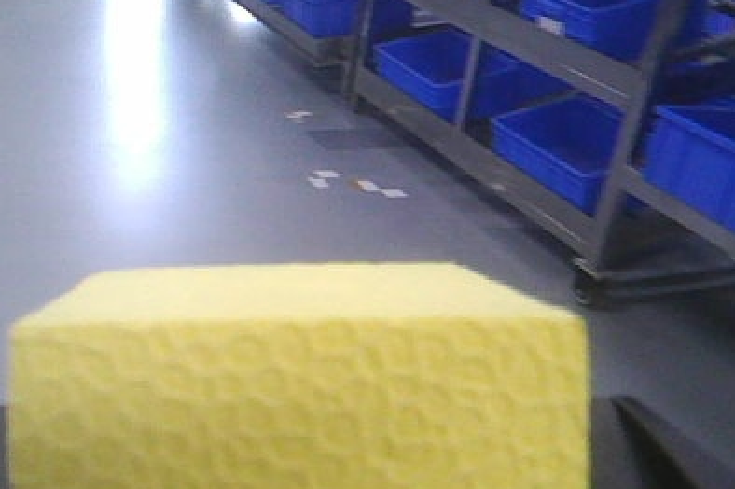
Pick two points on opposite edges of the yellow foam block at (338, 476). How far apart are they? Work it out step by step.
True size ≈ 5.2 cm
Opposite edges: (10, 476), (588, 476)
Size in pixels = 588 - 10 = 578 px
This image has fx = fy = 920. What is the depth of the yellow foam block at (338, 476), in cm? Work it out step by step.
Depth = focal length × true size / size in pixels = 920 × 5.2 / 578 = 8.3 cm
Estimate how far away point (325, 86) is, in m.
3.570
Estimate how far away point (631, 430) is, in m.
0.102
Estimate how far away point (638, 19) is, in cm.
234.3
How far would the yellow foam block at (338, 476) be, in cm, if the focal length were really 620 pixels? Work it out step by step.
Depth = focal length × true size / size in pixels = 620 × 5.2 / 578 = 5.6 cm
